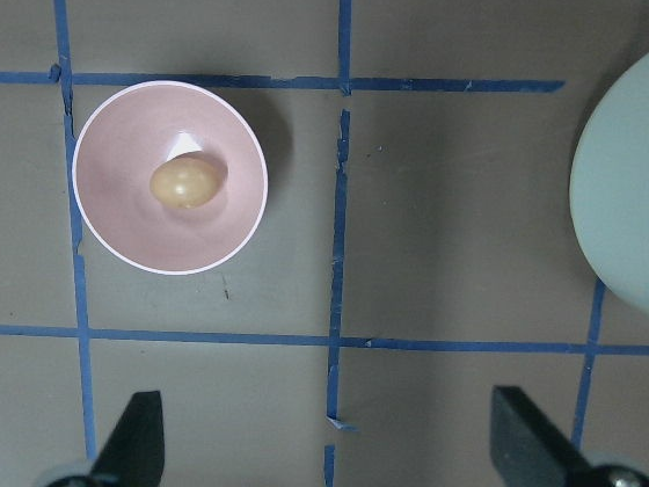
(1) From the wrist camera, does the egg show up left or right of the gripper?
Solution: Left.
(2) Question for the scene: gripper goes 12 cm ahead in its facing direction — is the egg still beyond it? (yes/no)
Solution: Yes.
